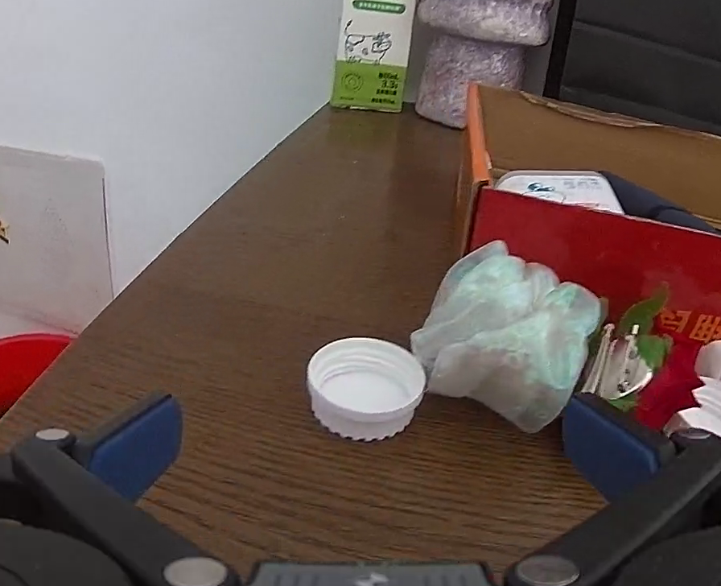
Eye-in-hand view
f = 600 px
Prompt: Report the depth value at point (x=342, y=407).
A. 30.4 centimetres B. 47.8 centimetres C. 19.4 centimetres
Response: C. 19.4 centimetres

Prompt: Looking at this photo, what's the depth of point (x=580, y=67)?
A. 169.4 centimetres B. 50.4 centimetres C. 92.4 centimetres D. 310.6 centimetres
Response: B. 50.4 centimetres

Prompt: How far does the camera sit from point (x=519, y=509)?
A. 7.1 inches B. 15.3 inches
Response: A. 7.1 inches

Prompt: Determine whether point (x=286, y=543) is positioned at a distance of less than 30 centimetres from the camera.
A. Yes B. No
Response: A. Yes

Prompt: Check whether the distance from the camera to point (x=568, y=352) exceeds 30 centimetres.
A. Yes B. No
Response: B. No

